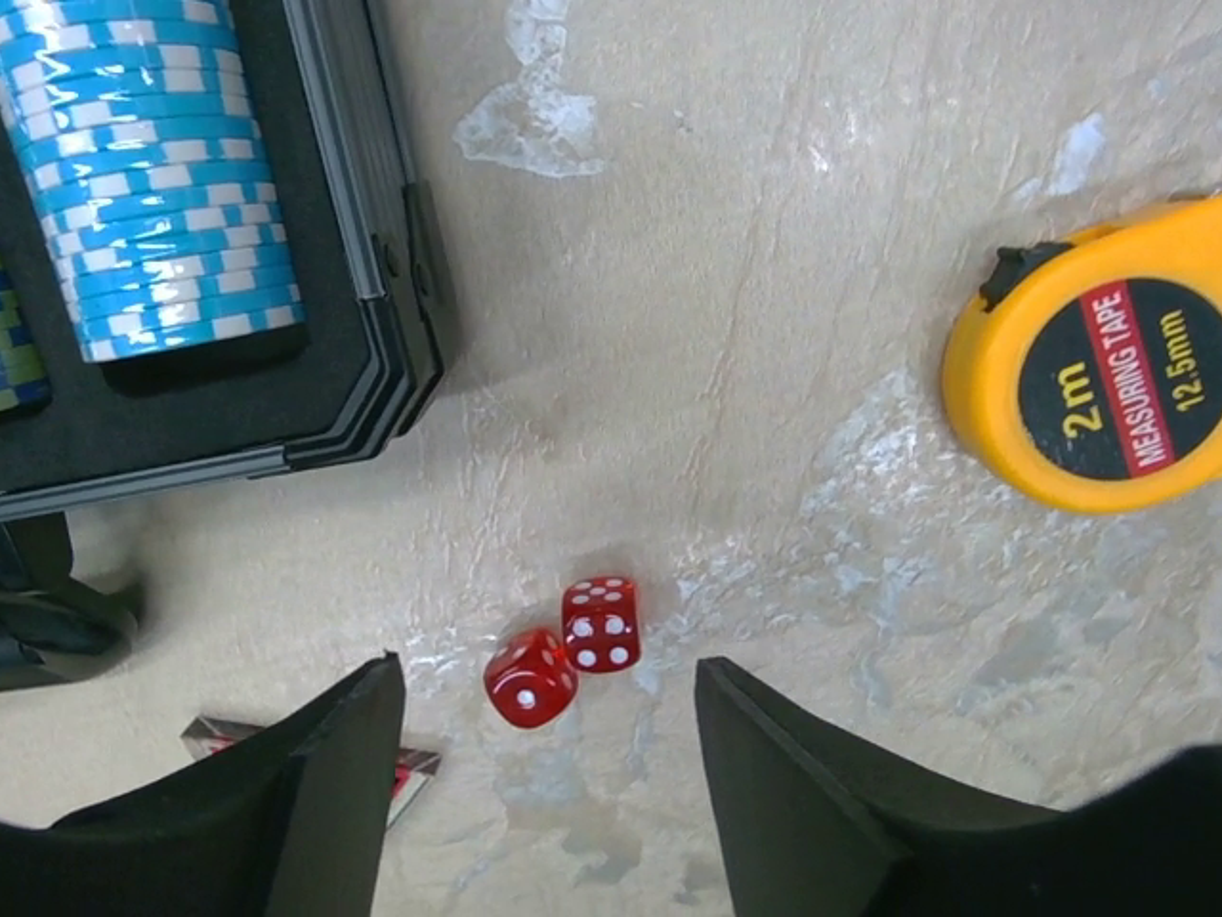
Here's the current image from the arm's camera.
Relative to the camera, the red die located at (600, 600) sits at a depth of 0.19 metres.
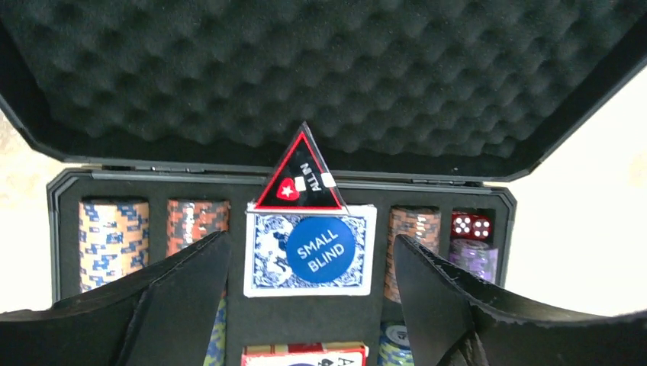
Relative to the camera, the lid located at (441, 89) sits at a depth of 0.21 metres.
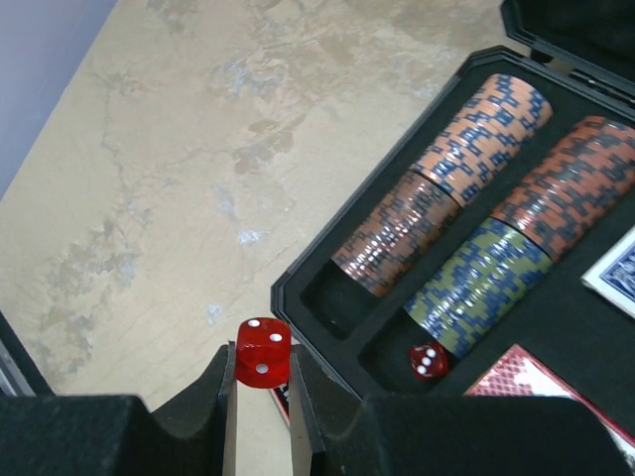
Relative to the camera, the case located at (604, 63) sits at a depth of 0.22 metres.
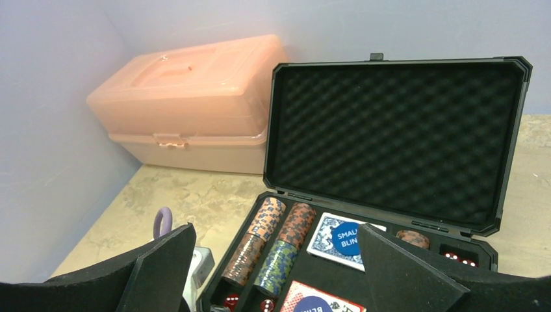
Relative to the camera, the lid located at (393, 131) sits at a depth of 0.40 metres.
